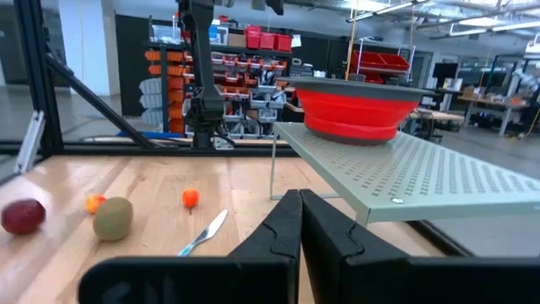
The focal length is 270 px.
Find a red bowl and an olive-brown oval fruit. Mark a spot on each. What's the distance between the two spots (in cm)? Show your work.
Red bowl: pixel (355, 111), depth ~ 34.6 cm
Olive-brown oval fruit: pixel (113, 218), depth ~ 36.4 cm
Offset across the image ~ 35.1 cm
Depth offset = 36.4 - 34.6 = 1.8 cm
Total distance = sqrt(offset across the image**2 + depth offset**2) = sqrt(35.1**2 + 1.8**2) = 35.1 cm
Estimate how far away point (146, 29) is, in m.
4.352
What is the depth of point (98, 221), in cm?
35.9
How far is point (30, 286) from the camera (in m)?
0.293
